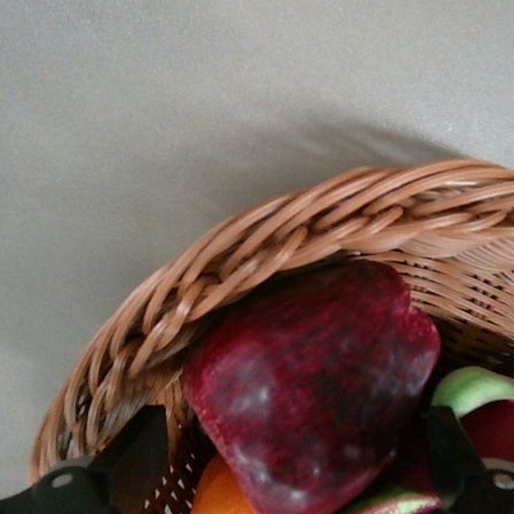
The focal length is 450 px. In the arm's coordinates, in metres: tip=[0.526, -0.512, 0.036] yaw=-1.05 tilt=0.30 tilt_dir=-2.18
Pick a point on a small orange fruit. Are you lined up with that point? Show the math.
Small orange fruit: at (227, 509)
Where the gripper would land: (297, 432)
Error right in the picture ≈ -0.026 m
Error up in the picture ≈ -0.015 m
Picture right, in the arm's axes = (cos(yaw), sin(yaw)) = (cos(-1.05), sin(-1.05)) = (0.498, -0.867)
Picture up, in the arm's axes = (-sin(yaw), cos(yaw)) = (0.867, 0.498)
Move = error right × picture right + error up × picture up = -0.026 × (0.498, -0.867) + (-0.015) × (0.867, 0.498) = (-0.026, 0.015) m
Target = tip + move = (0.526, -0.512) + (-0.026, 0.015) = (0.500, -0.497) m
Distance to move = √((-0.026)² + 0.015²) = 0.030 m
Lined up (within 0.02 m)? 0.030 ≥ 0.02, so no
